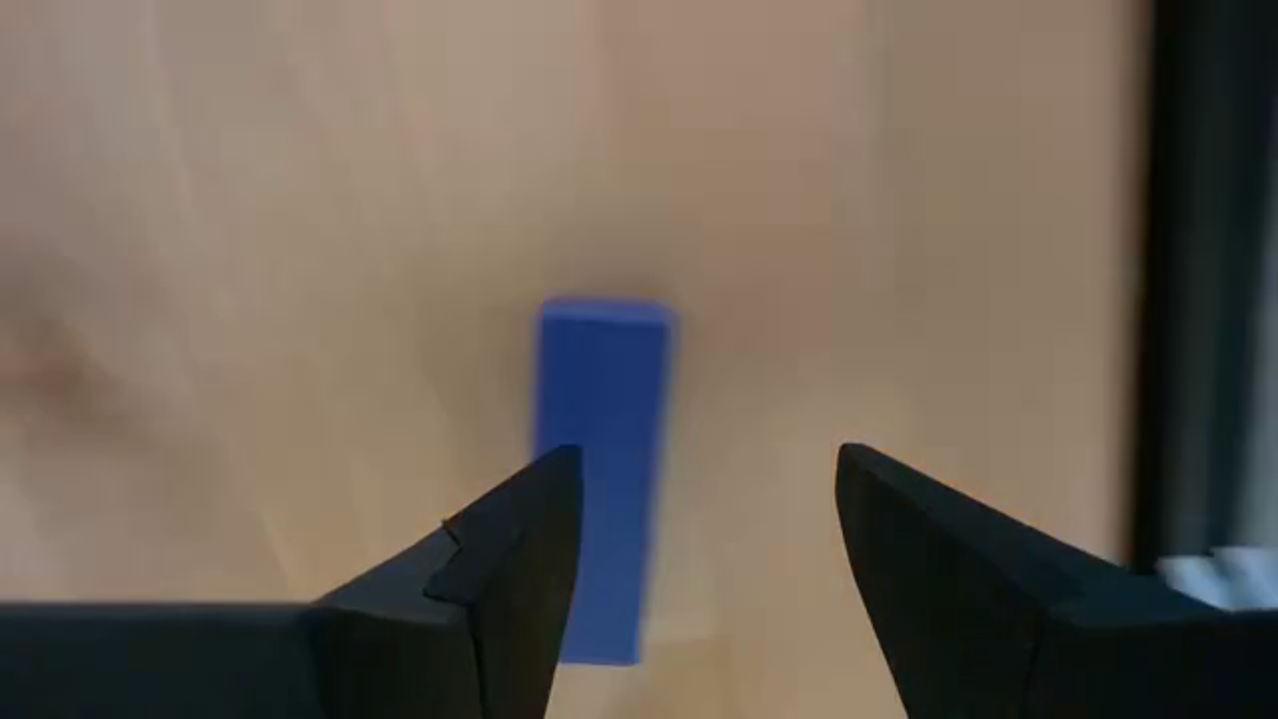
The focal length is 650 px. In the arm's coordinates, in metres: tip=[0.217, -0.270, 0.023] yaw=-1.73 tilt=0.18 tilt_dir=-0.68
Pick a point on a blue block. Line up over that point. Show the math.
Blue block: at (606, 336)
Spot straight below the gripper: (660, 388)
Gap right in the image ≈ -0.016 m
Gap up in the image ≈ 0.020 m
Image right, in the arm's axes = (cos(yaw), sin(yaw)) = (cos(-1.73), sin(-1.73)) = (-0.159, -0.987)
Image up, in the arm's axes = (-sin(yaw), cos(yaw)) = (0.987, -0.159)
Move = gap right × image right + gap up × image up = -0.016 × (-0.159, -0.987) + 0.020 × (0.987, -0.159) = (0.022, 0.013) m
New position = tip + move = (0.217, -0.270) + (0.022, 0.013) = (0.239, -0.257) m
Distance to move = √(0.022² + 0.013²) = 0.026 m
Lined up already (within 0.02 m)? 0.026 ≥ 0.02, so no
